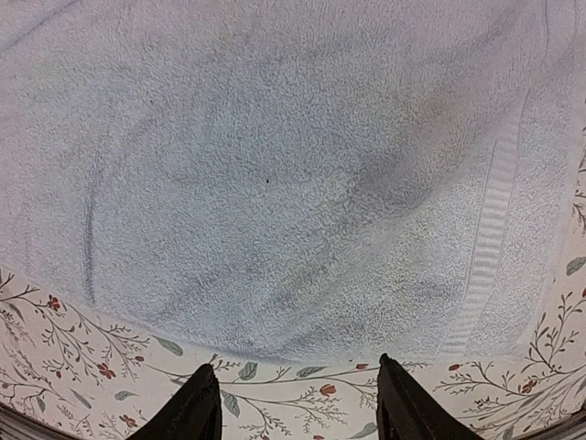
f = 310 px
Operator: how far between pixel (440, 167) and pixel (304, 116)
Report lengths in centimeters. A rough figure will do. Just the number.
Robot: 8
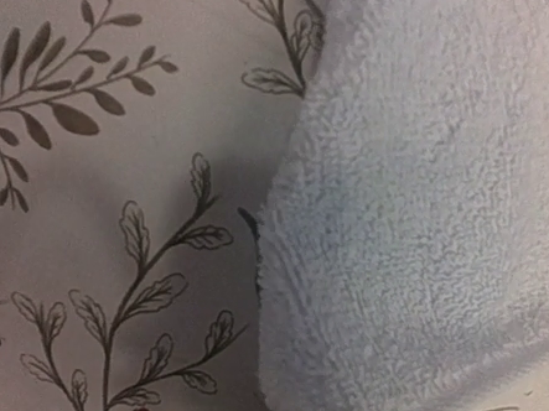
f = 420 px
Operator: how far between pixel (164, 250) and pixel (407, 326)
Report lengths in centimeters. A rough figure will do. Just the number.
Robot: 6
